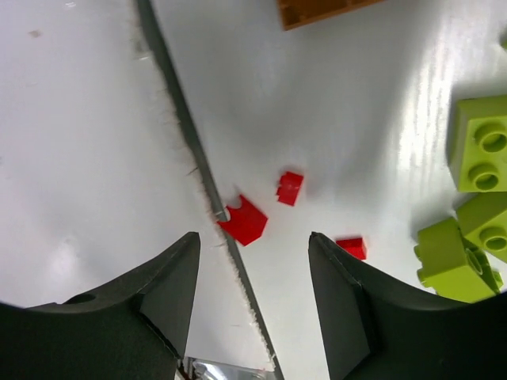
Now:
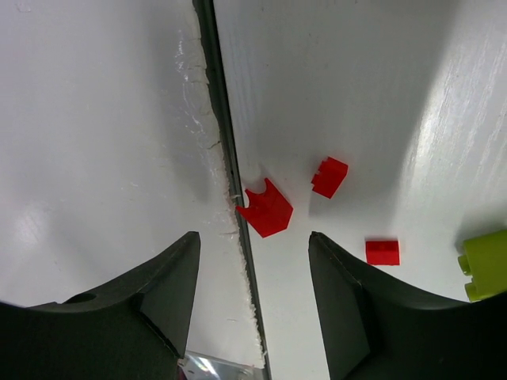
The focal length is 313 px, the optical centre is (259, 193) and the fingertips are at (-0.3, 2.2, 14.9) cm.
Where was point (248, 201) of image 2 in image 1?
[230, 216]
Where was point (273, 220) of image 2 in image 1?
[250, 230]
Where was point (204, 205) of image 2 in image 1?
[192, 223]
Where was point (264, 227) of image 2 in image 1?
[244, 237]
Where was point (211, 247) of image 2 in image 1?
[205, 258]
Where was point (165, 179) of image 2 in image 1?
[157, 204]
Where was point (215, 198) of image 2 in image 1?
[200, 216]
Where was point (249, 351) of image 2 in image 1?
[258, 355]
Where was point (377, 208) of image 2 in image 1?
[337, 211]
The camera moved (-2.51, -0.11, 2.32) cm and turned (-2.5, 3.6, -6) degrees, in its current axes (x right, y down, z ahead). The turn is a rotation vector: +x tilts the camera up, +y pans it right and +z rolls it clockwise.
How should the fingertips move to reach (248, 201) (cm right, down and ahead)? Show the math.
Match in image 1: (230, 216)
Lens distortion: small
Corrected for the turn = (230, 216) rotated by (2.5, -3.6, 6) degrees = (209, 198)
Parallax in x = 209 - 248 = -39 px
Pixels from centre = 209 - 259 = -50 px
Depth = (focal length * move right - pixels from centre * move ahead) / parallax = (313 * (-2.51) - (-50) * 2.32) / (-39) = (-785.63 - (-116)) / (-39) = -669.63 / (-39) = 17.2 cm
Right of the camera = (x - centre x) * depth / focal length = (248 - 259) * 17.2 / 313 = -0.6 cm
Down from the camera = (y - centre y) * depth / focal length = (201 - 193) * 17.2 / 313 = 0.4 cm
From the fingertips = (right, down, depth) - fingertips = (-0.6, 0.4, 17.2) - (-0.3, 2.2, 14.9) = (-0.3, -1.8, 2.3) cm
Between the fingers? no
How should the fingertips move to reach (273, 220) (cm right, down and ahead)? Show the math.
Match in image 1: (250, 230)
Lens distortion: small
Corrected for the turn = (250, 230) rotated by (2.5, -3.6, 6) degrees = (227, 214)
Parallax in x = 227 - 273 = -46 px
Pixels from centre = 227 - 259 = -32 px
Depth = (focal length * move right - pixels from centre * move ahead) / parallax = (313 * (-2.51) - (-32) * 2.32) / (-46) = (-785.63 - (-74.24)) / (-46) = -711.39 / (-46) = 15.5 cm
Right of the camera = (x - centre x) * depth / focal length = (273 - 259) * 15.5 / 313 = 0.7 cm
Down from the camera = (y - centre y) * depth / focal length = (220 - 193) * 15.5 / 313 = 1.3 cm
From the fingertips = (right, down, depth) - fingertips = (0.7, 1.3, 15.5) - (-0.3, 2.2, 14.9) = (1.0, -0.9, 0.6) cm
Between the fingers? maybe
